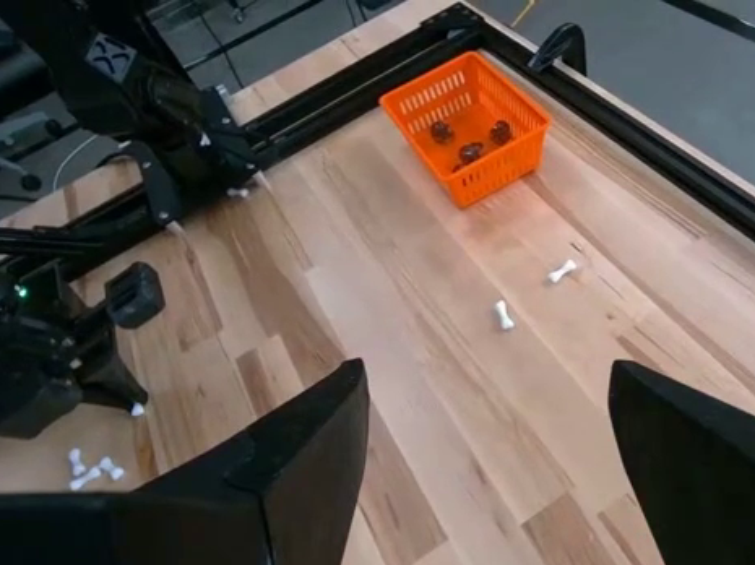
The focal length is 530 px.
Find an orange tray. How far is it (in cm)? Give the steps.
Location: (461, 94)
Edge pixels: (422, 160), (516, 88)
Apparent size = sqrt((516 - 422)^2 + (160 - 88)^2) = 118 px
Real size: about 12.0 cm
Distance from the camera = focal length * real size / apparent size = 530 * 12.0 / 118 = 53.9 cm
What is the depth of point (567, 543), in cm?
32.7
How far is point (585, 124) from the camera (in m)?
0.529
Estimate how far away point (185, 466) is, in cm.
6.3
